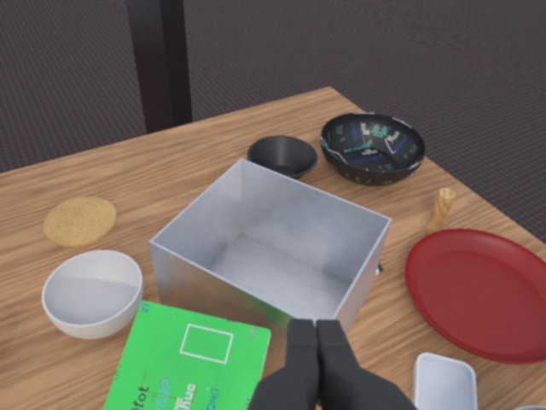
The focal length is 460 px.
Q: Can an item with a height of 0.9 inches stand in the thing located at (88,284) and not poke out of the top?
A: yes
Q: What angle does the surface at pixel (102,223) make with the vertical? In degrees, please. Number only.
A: 90
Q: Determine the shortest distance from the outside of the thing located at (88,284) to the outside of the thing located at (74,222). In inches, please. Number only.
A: 3.1
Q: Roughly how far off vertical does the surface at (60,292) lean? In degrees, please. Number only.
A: 19
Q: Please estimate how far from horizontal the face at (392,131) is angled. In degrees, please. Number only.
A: 66
